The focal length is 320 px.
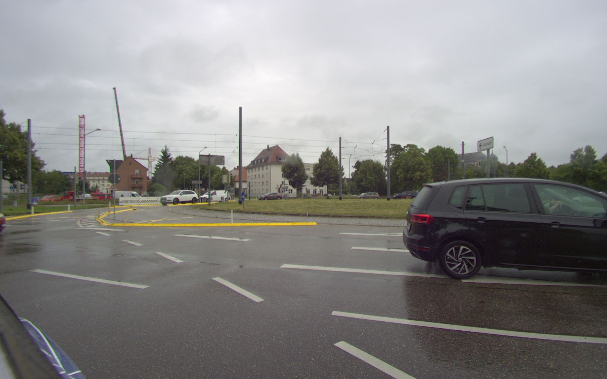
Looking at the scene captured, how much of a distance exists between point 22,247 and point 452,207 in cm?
1032

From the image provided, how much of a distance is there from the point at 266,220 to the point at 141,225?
5.14m

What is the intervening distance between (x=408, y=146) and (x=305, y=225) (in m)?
73.5

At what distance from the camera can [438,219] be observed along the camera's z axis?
4938mm

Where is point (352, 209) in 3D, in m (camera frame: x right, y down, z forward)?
(2.93, 1.09, 17.11)

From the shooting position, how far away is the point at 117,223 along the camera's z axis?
1443 centimetres

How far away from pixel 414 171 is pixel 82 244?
232ft

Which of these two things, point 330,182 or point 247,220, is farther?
point 330,182

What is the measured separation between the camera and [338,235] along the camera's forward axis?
9553 mm

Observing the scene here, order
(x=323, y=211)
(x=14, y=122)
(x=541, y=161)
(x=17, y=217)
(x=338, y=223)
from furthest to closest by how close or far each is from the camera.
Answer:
(x=541, y=161) > (x=14, y=122) > (x=17, y=217) > (x=323, y=211) > (x=338, y=223)

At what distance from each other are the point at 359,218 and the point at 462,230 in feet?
28.5

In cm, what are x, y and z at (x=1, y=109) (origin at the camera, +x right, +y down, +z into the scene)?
(-4082, -1048, 4322)

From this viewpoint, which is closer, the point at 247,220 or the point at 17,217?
the point at 247,220

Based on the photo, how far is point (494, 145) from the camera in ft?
41.9

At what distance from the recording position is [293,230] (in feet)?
34.7

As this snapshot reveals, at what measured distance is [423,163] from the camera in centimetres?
7019

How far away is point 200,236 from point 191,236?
1.20ft

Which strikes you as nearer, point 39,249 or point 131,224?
point 39,249

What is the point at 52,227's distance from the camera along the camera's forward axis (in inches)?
538

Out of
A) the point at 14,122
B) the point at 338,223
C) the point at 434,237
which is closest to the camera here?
the point at 434,237

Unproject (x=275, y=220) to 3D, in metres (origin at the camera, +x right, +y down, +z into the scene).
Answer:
(-0.97, 1.32, 13.41)

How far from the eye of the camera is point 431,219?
16.4ft

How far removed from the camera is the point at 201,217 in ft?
53.3
